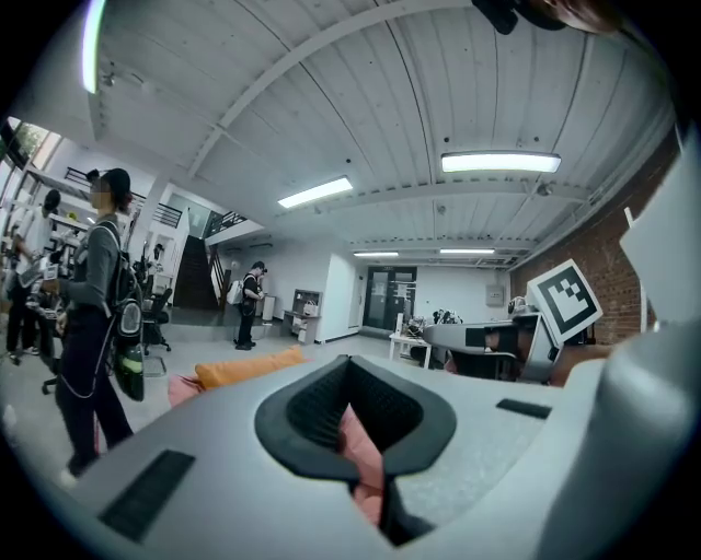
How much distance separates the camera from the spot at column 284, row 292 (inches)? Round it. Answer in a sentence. The distance from the camera to the spot at column 284, row 292 is 179 in.
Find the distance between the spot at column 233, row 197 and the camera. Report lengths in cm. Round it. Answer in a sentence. Along the camera's viewing axis, the spot at column 233, row 197 is 265 cm out.
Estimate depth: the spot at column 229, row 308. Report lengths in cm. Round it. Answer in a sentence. From where the picture was taken, the spot at column 229, row 308 is about 454 cm away.
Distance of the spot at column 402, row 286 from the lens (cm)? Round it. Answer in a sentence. In camera coordinates, the spot at column 402, row 286 has a depth of 554 cm.
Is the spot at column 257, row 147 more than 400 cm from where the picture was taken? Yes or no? no
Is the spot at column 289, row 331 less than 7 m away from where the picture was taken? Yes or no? yes
